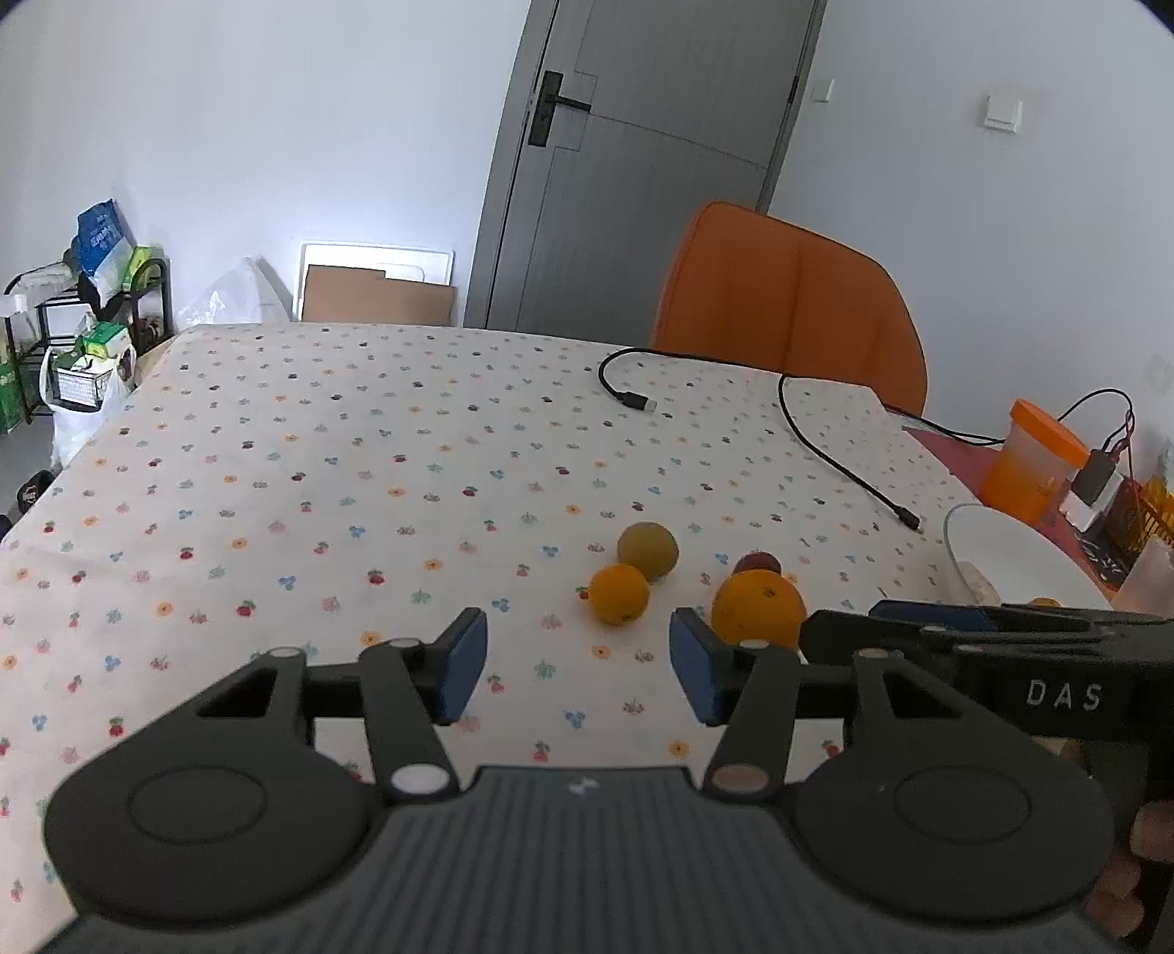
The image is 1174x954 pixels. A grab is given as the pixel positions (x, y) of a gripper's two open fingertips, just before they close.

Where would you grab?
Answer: [[597, 567], [627, 649]]

